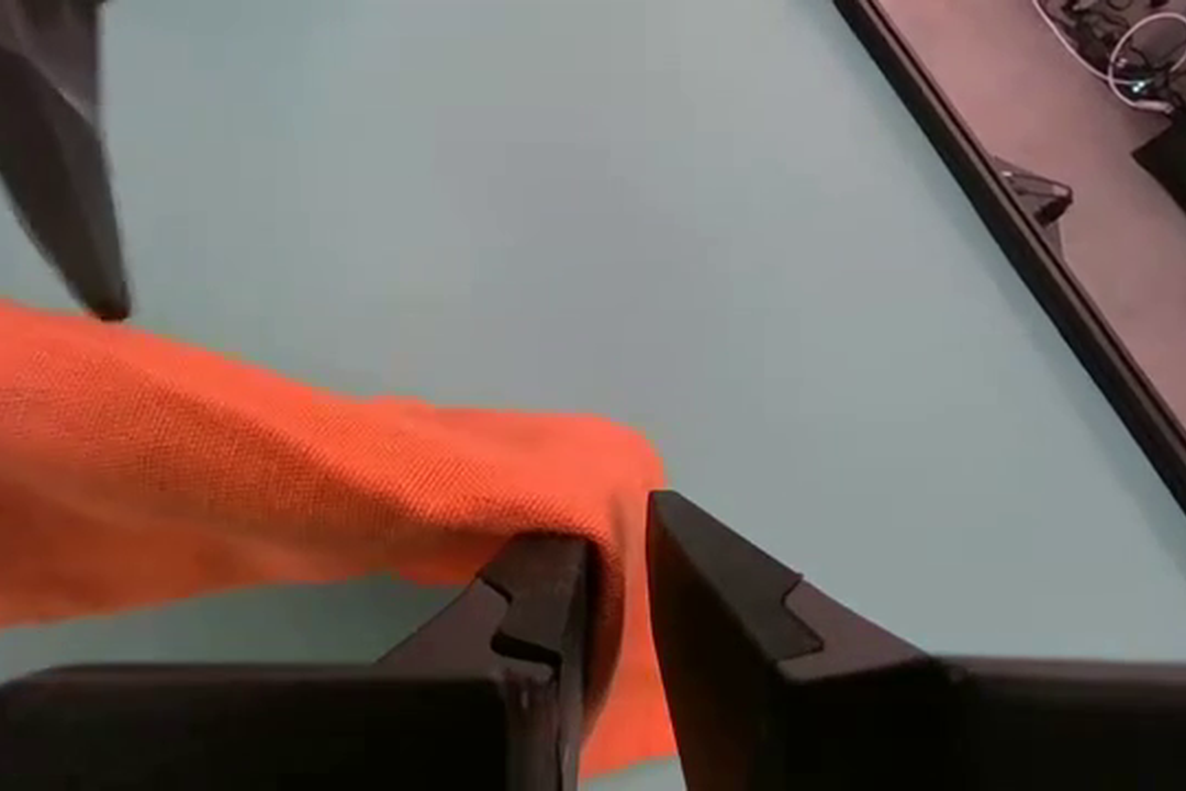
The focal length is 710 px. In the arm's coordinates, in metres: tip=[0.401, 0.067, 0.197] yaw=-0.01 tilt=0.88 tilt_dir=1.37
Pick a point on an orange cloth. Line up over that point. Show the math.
Orange cloth: at (88, 471)
Spot straight below the gripper: (461, 680)
Gap right in the image ≈ -0.073 m
Gap up in the image ≈ -0.001 m
Image right, in the arm's axes = (cos(yaw), sin(yaw)) = (cos(-0.01), sin(-0.01)) = (1.000, -0.010)
Image up, in the arm's axes = (-sin(yaw), cos(yaw)) = (0.010, 1.000)
Move = gap right × image right + gap up × image up = -0.073 × (1.000, -0.010) + (-0.001) × (0.010, 1.000) = (-0.073, 0.000) m
New position = tip + move = (0.401, 0.067) + (-0.073, 0.000) = (0.328, 0.067) m
Distance to move = √((-0.073)² + 0.000²) = 0.073 m
Already lined up (within 0.02 m)? 0.073 ≥ 0.02, so no
